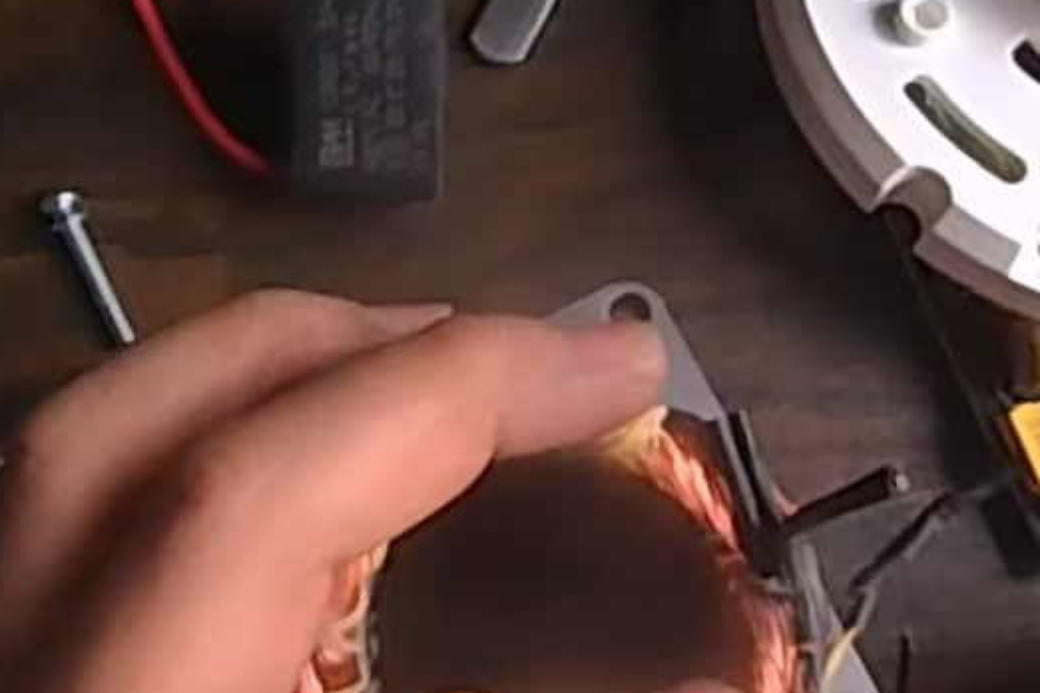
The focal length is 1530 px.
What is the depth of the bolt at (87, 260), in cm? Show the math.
Endpoints: (52, 190), (121, 351)
Actual size ≈ 2.7 cm
Apparent size = √((121 − 52)² + (351 − 190)²) = 175 px
Depth = focal length × actual size ÷ apparent size = 1530 × 2.7 ÷ 175 = 23.6 cm
